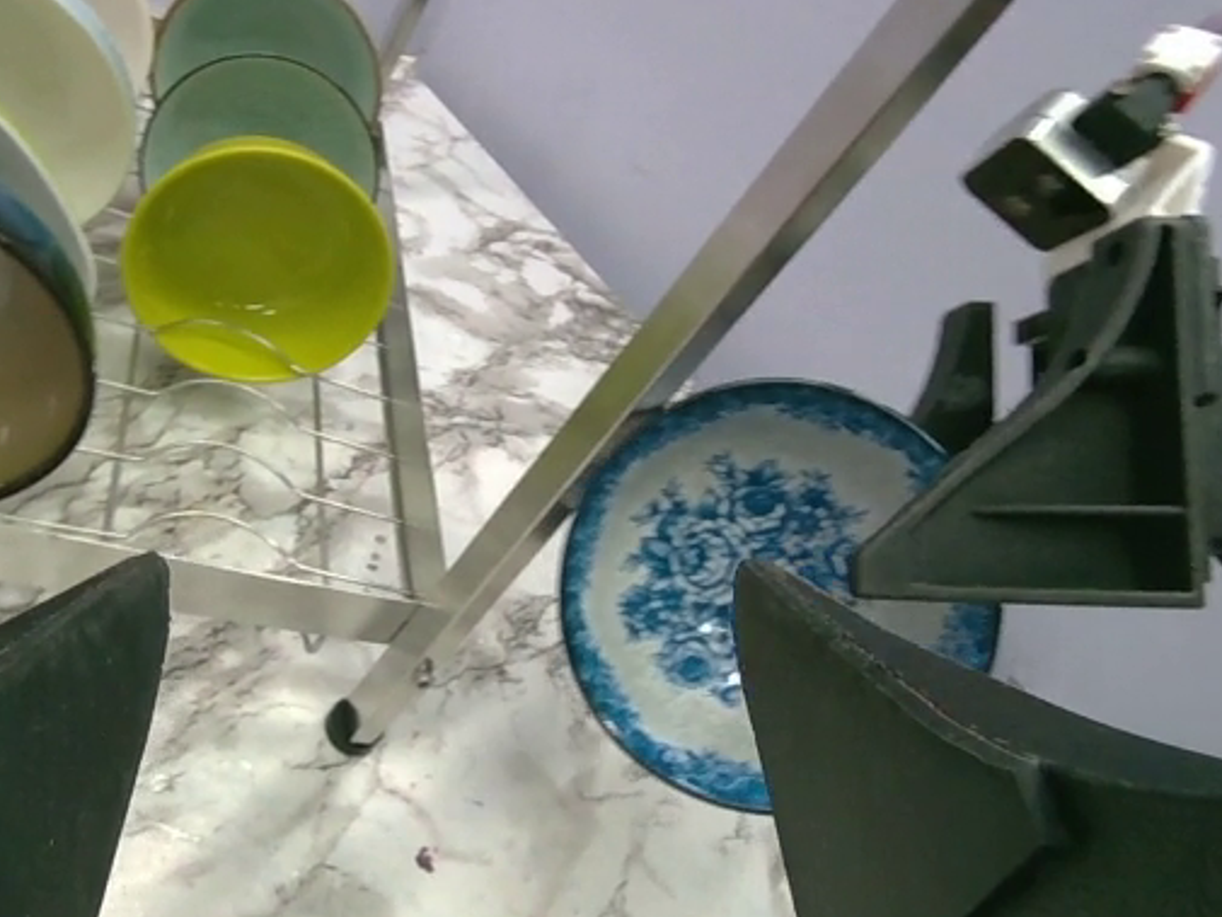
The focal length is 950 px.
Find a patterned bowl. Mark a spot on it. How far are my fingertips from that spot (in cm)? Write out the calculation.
Where the fingertips would meet: pixel (448, 582), depth ≈ 14.9 cm
Patterned bowl: pixel (782, 473), depth ≈ 28.0 cm
Forward = object depth - fingertip depth = 28.0 - 14.9 = 13.1 cm
Right of the fingertips ≈ 9.3 cm
Down from the fingertips ≈ -1.6 cm
Straight-line distance = √(forward² + right² + down²) = √(13.1² + 9.3² + (-1.6)²) = 16.1 cm
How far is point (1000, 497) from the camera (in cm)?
25.4
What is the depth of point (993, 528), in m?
0.26
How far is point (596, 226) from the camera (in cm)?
81.8
